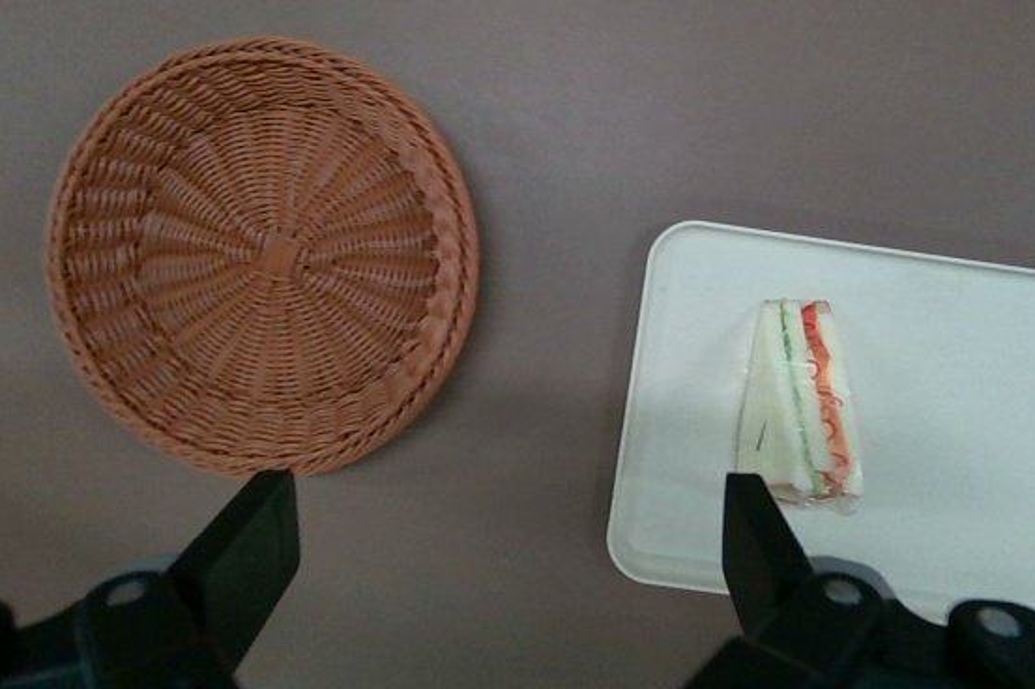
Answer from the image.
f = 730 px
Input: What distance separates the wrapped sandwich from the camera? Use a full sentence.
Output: The z-distance from the camera to the wrapped sandwich is 45.1cm.
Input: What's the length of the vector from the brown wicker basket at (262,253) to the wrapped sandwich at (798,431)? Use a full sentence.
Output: A string stretched from the brown wicker basket at (262,253) to the wrapped sandwich at (798,431) would measure 38.5cm.
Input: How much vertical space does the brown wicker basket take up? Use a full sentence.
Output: The brown wicker basket stands 5.7cm high.
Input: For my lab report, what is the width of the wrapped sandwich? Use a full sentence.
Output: A grasp on the wrapped sandwich requires a jaw opening of about 7.5cm.
